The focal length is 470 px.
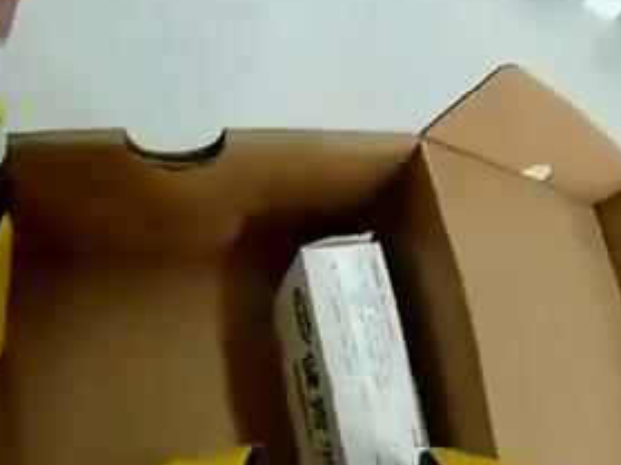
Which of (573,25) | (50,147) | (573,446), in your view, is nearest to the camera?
(50,147)

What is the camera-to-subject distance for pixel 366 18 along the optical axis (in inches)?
12.52

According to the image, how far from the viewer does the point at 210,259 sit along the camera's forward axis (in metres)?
0.201

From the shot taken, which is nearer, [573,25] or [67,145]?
[67,145]

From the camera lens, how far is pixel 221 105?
247mm

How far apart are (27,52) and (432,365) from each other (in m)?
0.268

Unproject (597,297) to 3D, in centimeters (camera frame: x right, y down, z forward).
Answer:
(13.4, 3.0, 19.0)

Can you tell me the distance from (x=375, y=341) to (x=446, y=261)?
1.28 inches

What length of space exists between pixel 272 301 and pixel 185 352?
1.75 inches

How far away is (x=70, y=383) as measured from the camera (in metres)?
0.163

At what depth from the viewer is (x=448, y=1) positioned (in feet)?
1.204

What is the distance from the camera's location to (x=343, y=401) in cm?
13.0

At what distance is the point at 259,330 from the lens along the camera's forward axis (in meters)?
0.197

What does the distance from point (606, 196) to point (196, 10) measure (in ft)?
0.893

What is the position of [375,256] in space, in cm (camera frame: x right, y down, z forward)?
(2.1, 0.8, 15.2)

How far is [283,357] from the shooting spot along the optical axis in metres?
0.186

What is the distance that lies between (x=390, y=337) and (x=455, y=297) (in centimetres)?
2.5

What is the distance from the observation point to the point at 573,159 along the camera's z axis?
18.3cm

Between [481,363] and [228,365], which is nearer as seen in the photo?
[481,363]

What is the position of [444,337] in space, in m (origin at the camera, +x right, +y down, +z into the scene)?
(0.040, 0.031, 0.133)

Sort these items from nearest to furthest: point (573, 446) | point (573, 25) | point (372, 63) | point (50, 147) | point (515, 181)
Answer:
point (50, 147) → point (573, 446) → point (515, 181) → point (372, 63) → point (573, 25)

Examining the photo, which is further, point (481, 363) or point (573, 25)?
point (573, 25)

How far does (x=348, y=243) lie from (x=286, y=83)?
0.149 m
